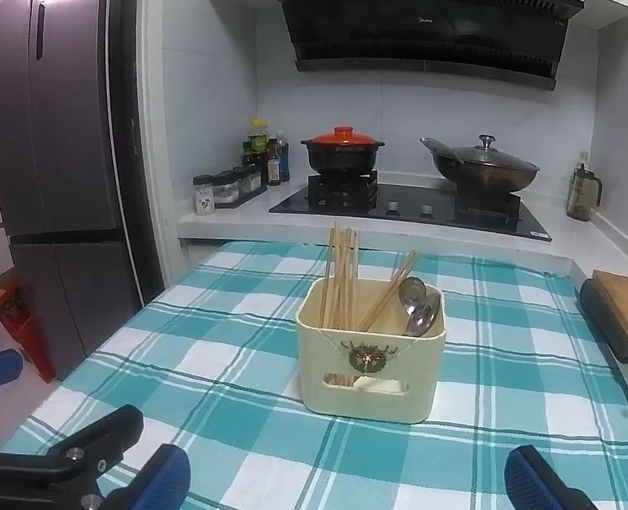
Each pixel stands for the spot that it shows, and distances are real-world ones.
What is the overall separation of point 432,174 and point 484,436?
1.11 meters

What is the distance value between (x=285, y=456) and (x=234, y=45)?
50.79 inches

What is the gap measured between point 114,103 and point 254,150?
0.56m

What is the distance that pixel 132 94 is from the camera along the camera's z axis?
841mm

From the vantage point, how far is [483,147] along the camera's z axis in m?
1.00

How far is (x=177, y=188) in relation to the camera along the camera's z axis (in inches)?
40.16

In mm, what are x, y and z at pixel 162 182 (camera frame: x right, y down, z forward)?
(-400, -207, 957)

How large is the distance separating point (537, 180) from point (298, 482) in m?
1.30

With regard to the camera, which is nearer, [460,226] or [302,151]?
[460,226]

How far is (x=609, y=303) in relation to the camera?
1.684 feet

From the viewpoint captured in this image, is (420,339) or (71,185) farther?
(71,185)

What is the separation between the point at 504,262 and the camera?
79.1 cm

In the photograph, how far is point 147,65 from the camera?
32.14 inches

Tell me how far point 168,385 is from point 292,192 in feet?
2.90

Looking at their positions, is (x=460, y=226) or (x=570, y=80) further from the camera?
(x=570, y=80)

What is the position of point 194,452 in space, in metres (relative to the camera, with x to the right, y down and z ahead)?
(-0.139, 0.213, 0.372)

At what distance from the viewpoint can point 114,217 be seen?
102.2 cm

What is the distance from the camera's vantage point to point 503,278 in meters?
0.75

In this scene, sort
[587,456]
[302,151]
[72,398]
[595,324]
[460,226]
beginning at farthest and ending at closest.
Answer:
[302,151] > [460,226] > [595,324] > [72,398] > [587,456]

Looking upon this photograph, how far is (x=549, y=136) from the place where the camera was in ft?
3.69

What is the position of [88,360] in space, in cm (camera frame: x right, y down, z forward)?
(-37.9, 15.4, 54.1)

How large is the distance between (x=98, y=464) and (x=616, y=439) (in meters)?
0.53

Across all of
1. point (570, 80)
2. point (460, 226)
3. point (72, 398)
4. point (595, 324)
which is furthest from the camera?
point (570, 80)
